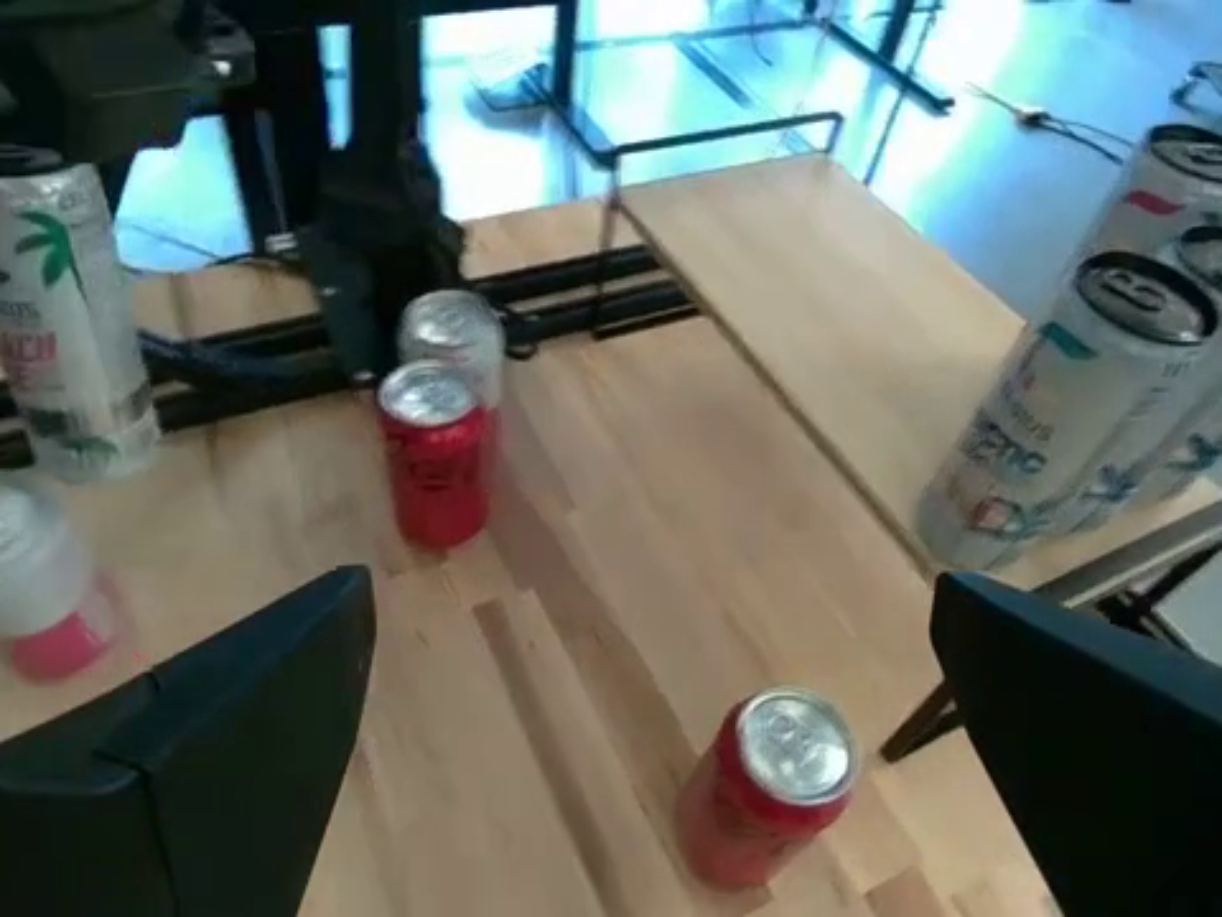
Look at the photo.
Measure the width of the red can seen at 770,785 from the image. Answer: 2.3 in.
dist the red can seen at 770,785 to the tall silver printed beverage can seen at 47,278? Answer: 14.6 in.
